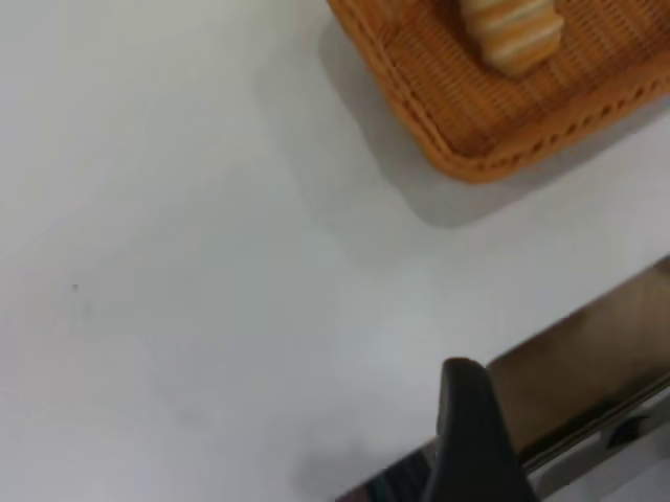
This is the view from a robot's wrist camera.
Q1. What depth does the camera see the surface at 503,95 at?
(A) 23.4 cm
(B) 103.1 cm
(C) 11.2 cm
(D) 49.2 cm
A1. (D) 49.2 cm

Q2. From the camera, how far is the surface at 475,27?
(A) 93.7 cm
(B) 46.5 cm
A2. (B) 46.5 cm

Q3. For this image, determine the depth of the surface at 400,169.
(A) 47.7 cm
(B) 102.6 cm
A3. (A) 47.7 cm

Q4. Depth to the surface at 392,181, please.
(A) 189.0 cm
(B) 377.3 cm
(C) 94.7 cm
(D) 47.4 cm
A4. (D) 47.4 cm

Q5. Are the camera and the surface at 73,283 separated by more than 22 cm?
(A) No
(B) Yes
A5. (B) Yes

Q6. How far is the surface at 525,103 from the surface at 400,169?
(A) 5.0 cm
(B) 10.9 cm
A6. (B) 10.9 cm

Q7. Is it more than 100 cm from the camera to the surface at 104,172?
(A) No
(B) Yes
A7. (A) No

